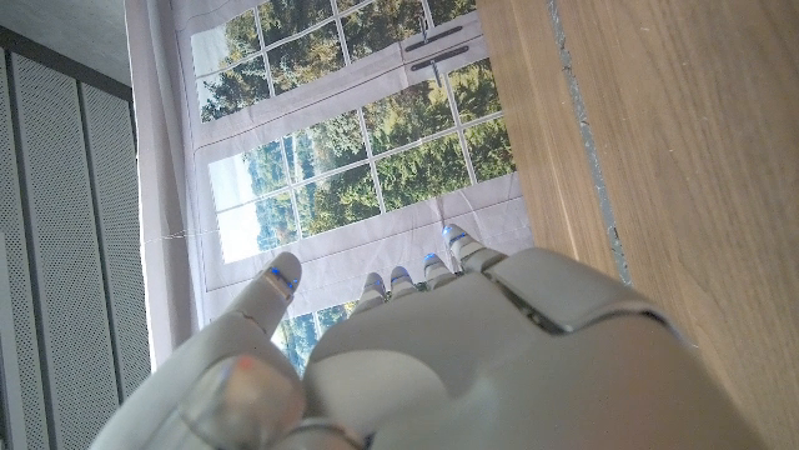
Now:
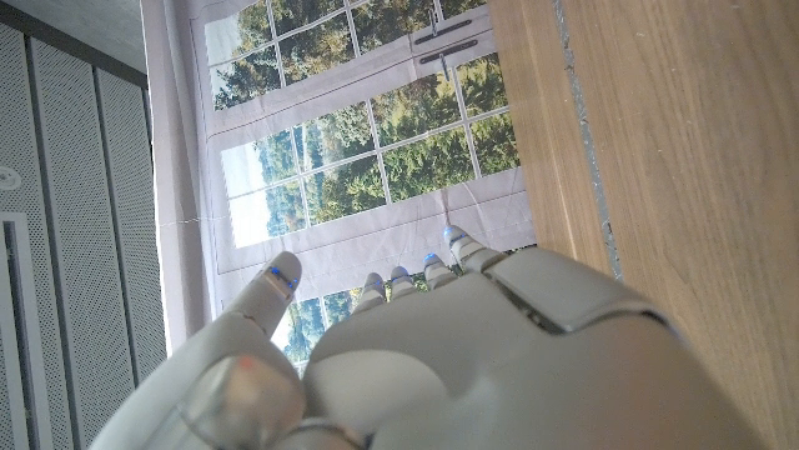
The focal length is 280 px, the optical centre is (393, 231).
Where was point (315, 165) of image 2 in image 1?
[306, 175]
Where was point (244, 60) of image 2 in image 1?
[231, 71]
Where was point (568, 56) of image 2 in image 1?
[565, 57]
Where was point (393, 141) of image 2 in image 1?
[387, 149]
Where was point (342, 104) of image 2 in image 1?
[333, 113]
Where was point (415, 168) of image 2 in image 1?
[409, 175]
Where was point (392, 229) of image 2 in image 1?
[387, 239]
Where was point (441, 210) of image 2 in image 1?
[437, 218]
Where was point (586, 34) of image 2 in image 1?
[583, 33]
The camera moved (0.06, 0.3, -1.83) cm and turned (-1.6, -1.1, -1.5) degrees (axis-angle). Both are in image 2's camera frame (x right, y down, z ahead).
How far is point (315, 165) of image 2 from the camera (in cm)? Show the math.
Match in image 1: (306, 175)
Lens distortion: small
Without the rotation = (306, 175) rotated by (1.6, 1.1, 1.5) degrees = (313, 165)
Parallax in x = 313 - 315 = -2 px, too small to triangulate
Estimated depth ≈ 65.4 cm
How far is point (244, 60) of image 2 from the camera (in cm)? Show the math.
Match in image 1: (231, 71)
Lens distortion: small, but non-square pixels can throw off triangulation
Estimated depth ≈ 71.5 cm
